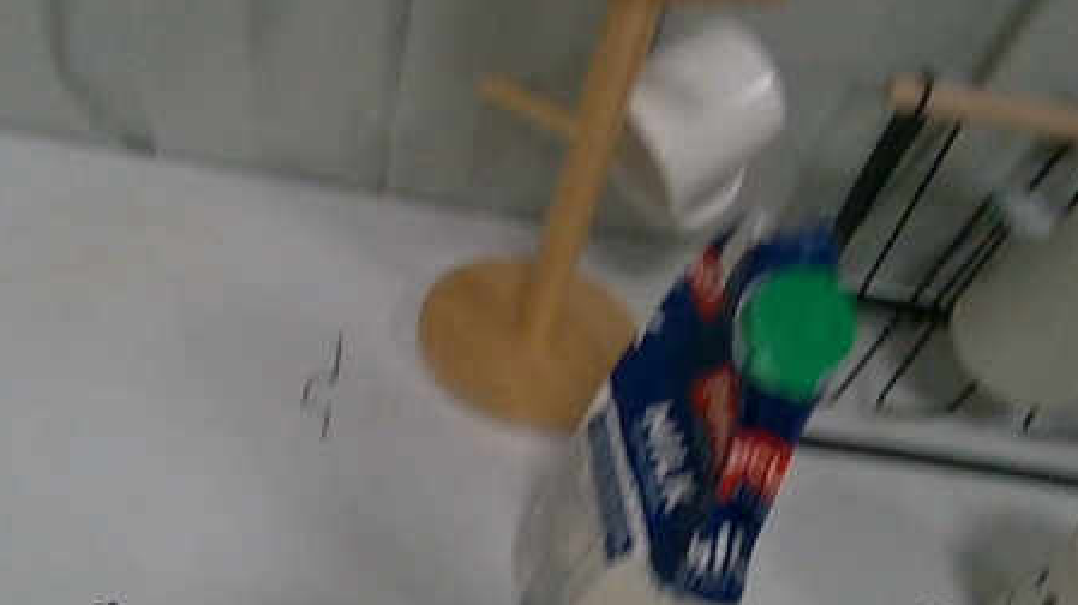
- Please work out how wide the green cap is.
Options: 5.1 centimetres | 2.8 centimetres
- 2.8 centimetres
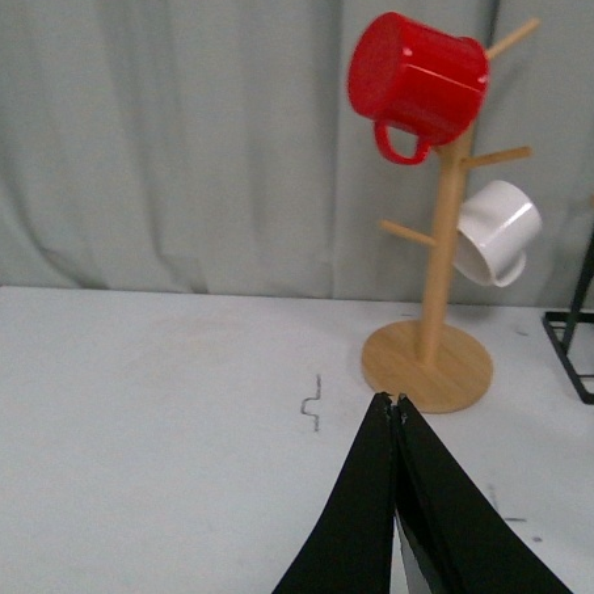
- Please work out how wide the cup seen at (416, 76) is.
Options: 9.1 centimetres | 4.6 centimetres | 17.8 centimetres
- 9.1 centimetres
